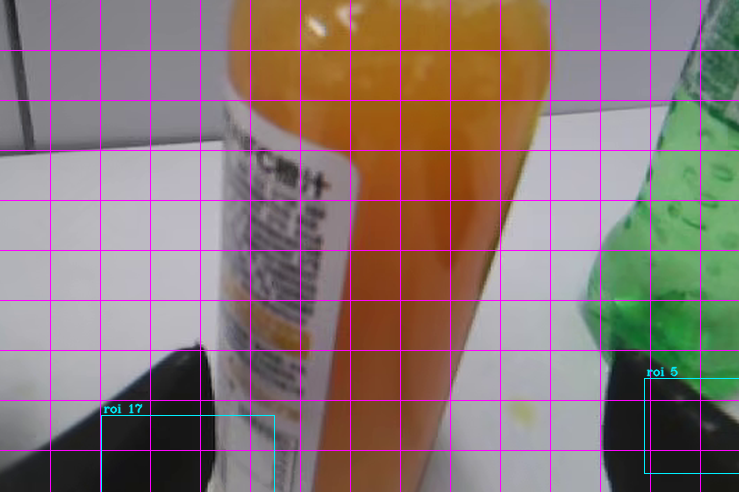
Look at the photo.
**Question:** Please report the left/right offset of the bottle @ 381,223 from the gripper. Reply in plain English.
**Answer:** 0.4 cm left, more or less.

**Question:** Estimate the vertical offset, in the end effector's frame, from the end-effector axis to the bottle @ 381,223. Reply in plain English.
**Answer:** 3.8 cm up.

